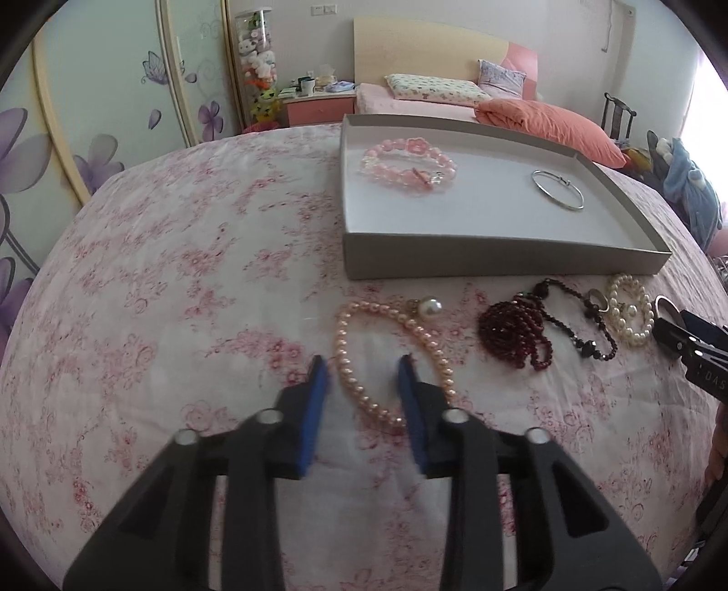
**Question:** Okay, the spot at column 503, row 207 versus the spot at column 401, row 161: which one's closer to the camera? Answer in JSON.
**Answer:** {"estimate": "spot at column 503, row 207"}

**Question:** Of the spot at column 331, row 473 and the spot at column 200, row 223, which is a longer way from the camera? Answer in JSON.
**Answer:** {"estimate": "spot at column 200, row 223"}

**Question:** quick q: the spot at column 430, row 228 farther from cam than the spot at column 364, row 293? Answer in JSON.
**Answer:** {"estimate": true}

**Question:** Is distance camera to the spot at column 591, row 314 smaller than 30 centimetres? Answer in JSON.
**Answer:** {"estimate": true}

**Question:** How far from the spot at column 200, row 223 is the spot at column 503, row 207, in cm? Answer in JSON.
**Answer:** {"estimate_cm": 24.9}

